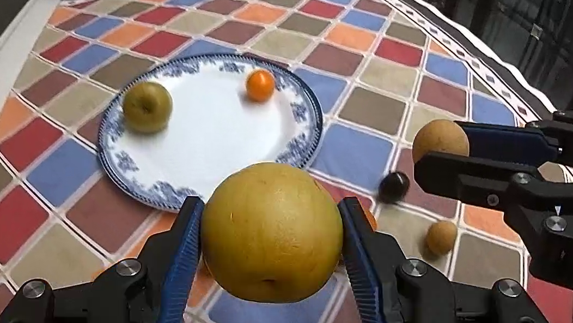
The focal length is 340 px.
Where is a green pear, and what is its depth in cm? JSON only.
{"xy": [147, 106], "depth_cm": 29.2}
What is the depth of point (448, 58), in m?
0.456
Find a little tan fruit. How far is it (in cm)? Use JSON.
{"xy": [440, 238], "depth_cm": 21.5}
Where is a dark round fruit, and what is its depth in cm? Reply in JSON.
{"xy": [394, 186], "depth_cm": 25.2}
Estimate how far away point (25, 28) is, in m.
0.515
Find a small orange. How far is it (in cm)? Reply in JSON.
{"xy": [261, 85], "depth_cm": 34.0}
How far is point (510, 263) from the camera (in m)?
0.210
